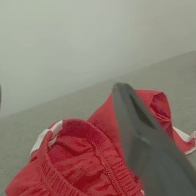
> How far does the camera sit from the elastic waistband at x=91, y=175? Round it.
The camera is 24 cm from the elastic waistband at x=91, y=175.
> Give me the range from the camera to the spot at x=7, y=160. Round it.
I'd estimate 31 cm.
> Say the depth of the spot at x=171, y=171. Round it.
8 cm from the camera.
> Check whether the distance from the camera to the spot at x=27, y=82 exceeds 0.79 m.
no
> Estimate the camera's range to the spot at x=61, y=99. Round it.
It's 44 cm away.
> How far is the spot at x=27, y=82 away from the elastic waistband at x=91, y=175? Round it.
38 cm
